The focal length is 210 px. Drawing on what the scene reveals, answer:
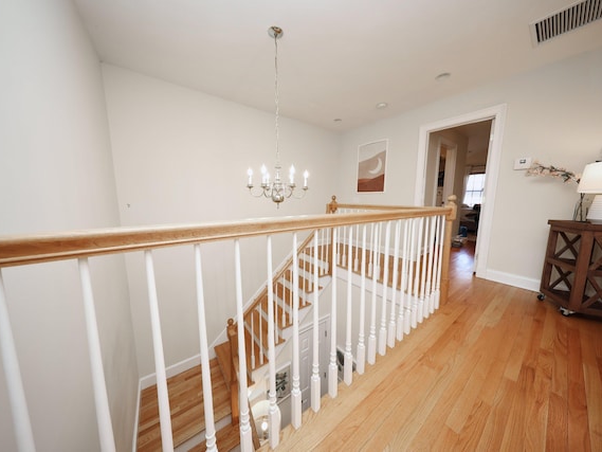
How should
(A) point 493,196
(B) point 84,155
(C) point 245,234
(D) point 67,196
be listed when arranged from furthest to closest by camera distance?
(A) point 493,196 > (B) point 84,155 > (D) point 67,196 > (C) point 245,234

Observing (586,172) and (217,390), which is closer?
(586,172)

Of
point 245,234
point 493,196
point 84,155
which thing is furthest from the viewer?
point 493,196

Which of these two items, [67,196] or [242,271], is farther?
[242,271]

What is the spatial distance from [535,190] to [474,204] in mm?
5455

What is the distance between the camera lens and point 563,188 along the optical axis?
193cm

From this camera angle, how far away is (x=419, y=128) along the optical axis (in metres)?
2.90

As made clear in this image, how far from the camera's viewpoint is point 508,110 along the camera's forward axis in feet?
7.12

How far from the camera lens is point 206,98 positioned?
261cm

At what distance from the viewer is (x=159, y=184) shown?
240cm

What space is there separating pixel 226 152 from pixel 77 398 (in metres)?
2.54

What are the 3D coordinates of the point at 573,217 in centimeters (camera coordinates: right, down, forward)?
(260, -8, 185)

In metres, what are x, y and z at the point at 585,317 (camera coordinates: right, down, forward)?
(2.45, 0.78, 1.67)

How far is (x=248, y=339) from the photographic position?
2.87 metres

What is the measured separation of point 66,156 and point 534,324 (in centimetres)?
341

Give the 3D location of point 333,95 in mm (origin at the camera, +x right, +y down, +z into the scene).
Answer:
(437, -1668, 2622)

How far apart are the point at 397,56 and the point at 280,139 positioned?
188 cm

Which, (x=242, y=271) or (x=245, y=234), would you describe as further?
(x=242, y=271)

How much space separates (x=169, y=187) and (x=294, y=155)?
1912 millimetres

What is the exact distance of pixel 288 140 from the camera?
133 inches

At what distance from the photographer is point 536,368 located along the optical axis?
1192 millimetres

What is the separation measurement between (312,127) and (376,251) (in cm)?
301

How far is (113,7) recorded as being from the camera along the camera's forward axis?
4.91 feet
